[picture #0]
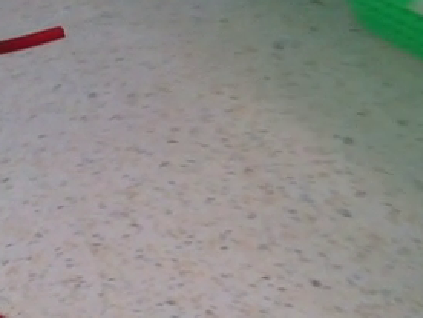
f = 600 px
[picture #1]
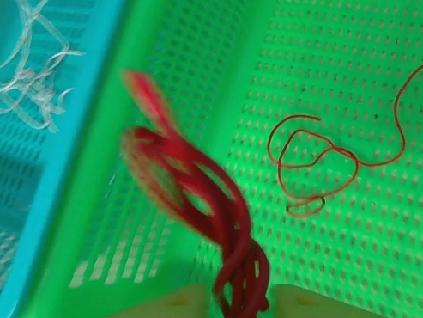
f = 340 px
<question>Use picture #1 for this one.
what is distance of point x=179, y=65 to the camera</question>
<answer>The depth of point x=179, y=65 is 8.4 in.</answer>
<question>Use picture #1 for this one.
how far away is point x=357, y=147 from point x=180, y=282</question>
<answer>Point x=180, y=282 and point x=357, y=147 sit about 6.1 in from each other.</answer>
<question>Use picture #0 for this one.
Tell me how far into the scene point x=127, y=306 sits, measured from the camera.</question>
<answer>The image puts point x=127, y=306 at a depth of 11.7 in.</answer>
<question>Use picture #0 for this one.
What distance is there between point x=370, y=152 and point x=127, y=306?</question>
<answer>The straight-line distance between point x=370, y=152 and point x=127, y=306 is 5.6 in.</answer>
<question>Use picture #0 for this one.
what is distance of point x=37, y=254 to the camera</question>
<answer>Point x=37, y=254 sits 12.8 in from the camera.</answer>
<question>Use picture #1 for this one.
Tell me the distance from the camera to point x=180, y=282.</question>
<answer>The depth at point x=180, y=282 is 9.4 in.</answer>
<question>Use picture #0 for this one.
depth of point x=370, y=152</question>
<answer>From where the picture was taken, point x=370, y=152 is about 11.9 in away.</answer>
